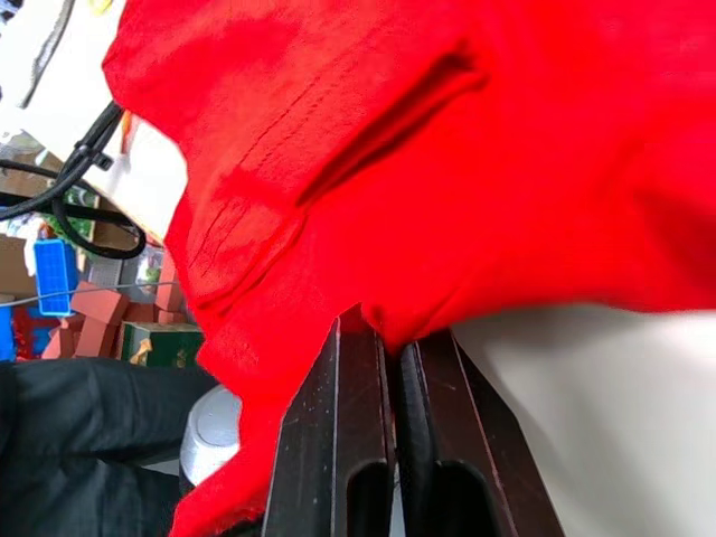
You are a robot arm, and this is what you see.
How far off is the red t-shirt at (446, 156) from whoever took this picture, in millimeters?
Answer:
93 millimetres
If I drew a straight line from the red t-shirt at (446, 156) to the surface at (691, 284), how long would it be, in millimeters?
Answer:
51 millimetres
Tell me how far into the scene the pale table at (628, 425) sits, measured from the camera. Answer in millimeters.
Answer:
87 millimetres
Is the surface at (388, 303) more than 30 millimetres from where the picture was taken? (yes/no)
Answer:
yes
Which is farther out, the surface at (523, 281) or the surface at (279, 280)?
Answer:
the surface at (279, 280)
